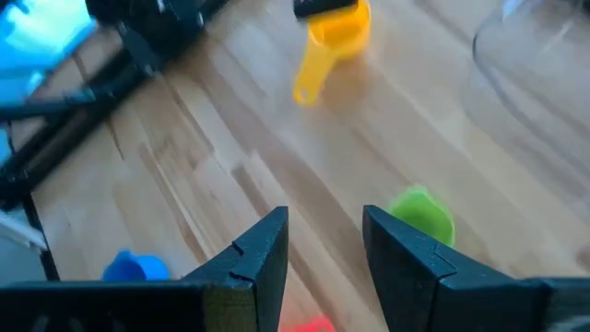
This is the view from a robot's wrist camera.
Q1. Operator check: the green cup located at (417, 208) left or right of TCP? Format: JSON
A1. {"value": "right"}

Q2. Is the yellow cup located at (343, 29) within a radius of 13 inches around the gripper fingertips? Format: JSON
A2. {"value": true}

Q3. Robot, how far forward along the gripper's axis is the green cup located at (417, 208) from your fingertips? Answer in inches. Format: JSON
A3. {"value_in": 6.5}

